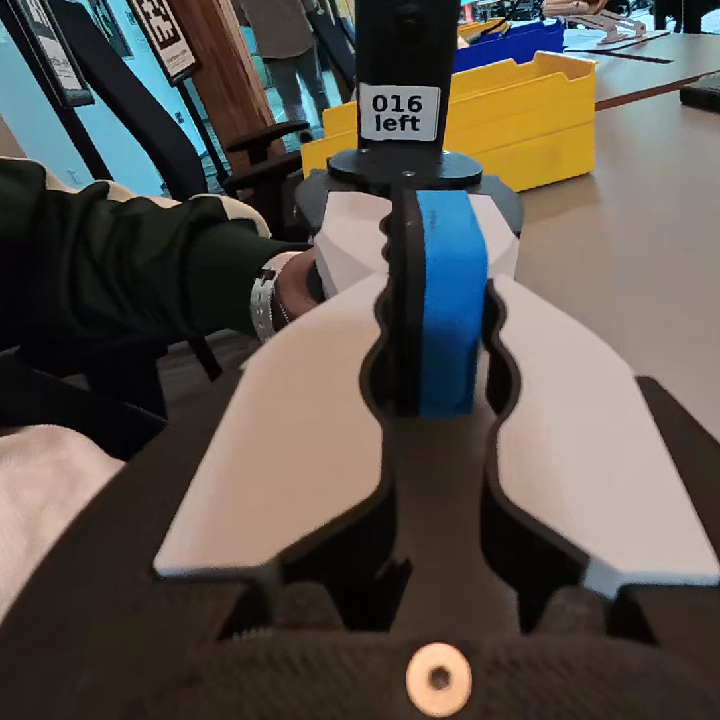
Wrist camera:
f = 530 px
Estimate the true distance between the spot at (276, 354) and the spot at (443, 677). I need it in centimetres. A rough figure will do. 6 cm
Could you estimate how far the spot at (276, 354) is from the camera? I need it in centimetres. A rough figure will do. Looks like 10 cm.
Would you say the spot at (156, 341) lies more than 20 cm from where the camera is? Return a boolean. True
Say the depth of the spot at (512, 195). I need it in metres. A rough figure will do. The spot at (512, 195) sits about 0.22 m away.
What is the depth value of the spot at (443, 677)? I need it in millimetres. I'd say 56 mm.
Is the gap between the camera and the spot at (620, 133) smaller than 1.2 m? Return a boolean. True
